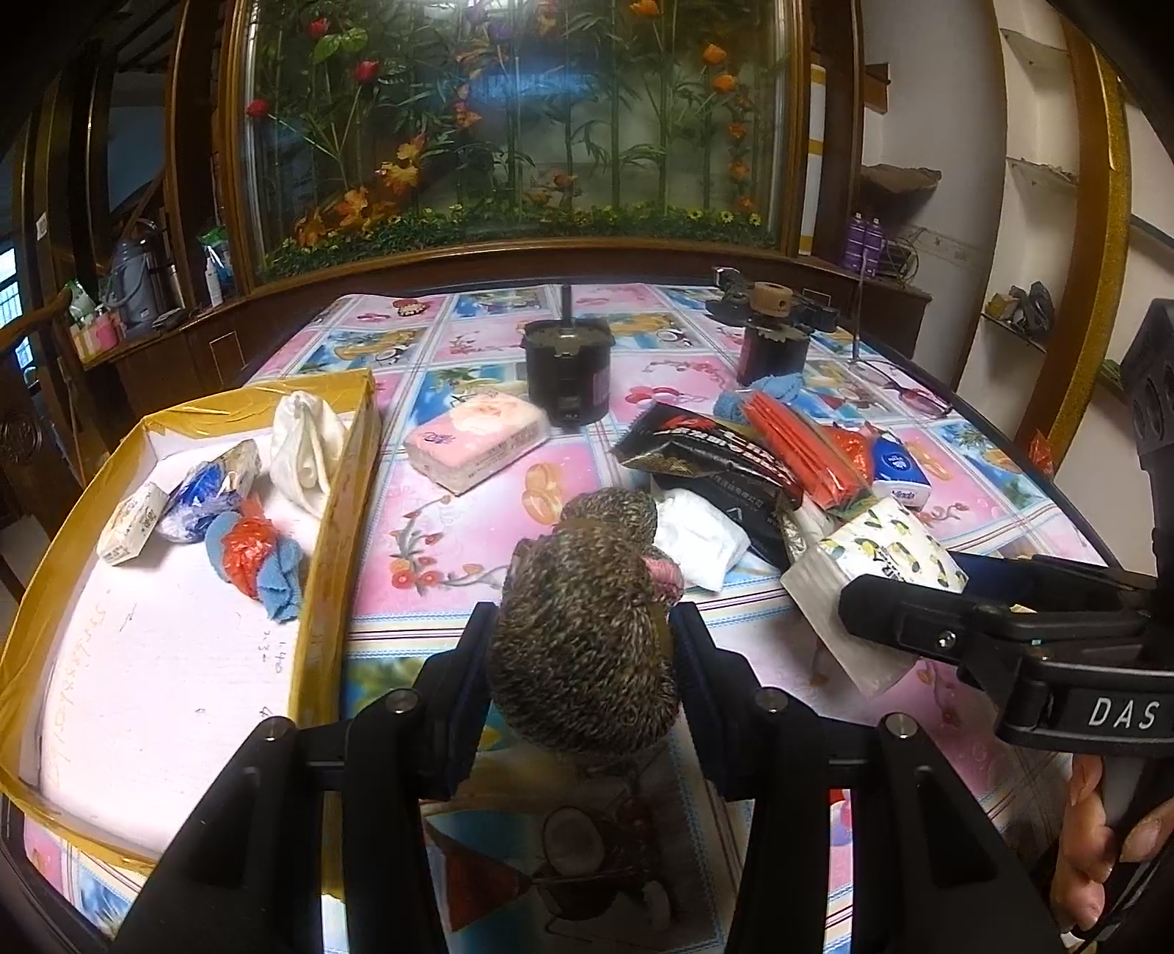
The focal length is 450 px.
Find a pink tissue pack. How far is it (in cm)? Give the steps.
Position in the image: (491, 428)
Edge pixels: (420, 472), (531, 404)
Apparent size = sqrt((531 - 420)**2 + (472 - 404)**2) = 130 px
True size ~ 8.0 cm
Distance = focal length * true size / apparent size = 450 * 8.0 / 130 = 27.7 cm
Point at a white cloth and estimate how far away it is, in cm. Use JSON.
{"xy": [307, 428], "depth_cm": 21.7}
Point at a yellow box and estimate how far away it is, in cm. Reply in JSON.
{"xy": [234, 412], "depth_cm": 27.2}
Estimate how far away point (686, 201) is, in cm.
122.7
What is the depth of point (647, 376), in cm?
37.7
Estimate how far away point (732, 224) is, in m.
1.247
